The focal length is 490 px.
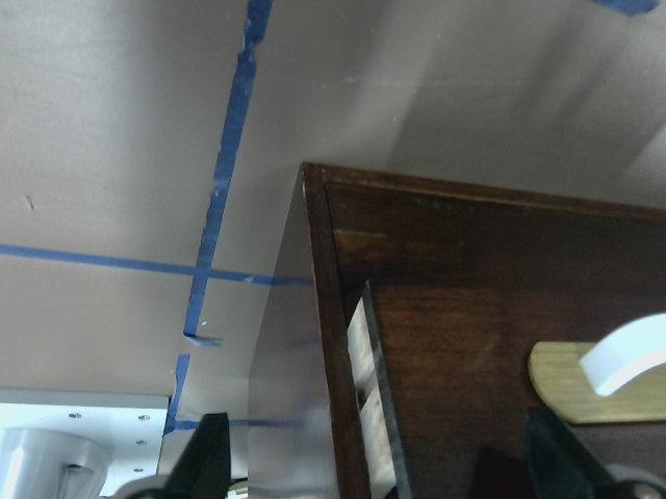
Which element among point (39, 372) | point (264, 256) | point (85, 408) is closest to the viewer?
point (264, 256)

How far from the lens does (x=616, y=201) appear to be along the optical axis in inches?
13.27

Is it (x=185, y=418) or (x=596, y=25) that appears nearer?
(x=596, y=25)

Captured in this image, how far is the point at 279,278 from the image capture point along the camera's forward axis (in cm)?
31.8

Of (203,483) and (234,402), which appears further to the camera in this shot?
(234,402)

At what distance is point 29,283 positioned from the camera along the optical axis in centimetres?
32.8

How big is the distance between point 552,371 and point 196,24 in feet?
0.705

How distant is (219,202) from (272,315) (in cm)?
8.7

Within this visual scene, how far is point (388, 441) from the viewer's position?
0.159 m

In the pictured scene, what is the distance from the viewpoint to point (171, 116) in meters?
0.253

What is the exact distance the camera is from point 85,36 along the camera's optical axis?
218 mm

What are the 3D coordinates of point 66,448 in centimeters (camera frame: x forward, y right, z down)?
(46.6, -26.5, 19.2)

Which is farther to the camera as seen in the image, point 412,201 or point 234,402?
point 234,402

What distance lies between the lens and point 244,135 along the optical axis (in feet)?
0.874

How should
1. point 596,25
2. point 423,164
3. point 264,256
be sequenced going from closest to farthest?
point 596,25 → point 423,164 → point 264,256

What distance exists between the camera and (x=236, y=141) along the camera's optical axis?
10.58 inches

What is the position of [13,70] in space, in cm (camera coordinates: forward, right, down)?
(22.5, -15.3, -8.3)

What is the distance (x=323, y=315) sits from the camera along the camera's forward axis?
7.87 inches

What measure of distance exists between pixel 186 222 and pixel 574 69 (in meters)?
0.242

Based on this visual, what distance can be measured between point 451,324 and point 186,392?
33.9 centimetres

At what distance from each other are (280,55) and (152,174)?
10.2cm

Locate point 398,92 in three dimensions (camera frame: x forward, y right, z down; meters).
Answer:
(0.258, 0.030, -0.084)

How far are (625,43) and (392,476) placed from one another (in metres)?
0.245
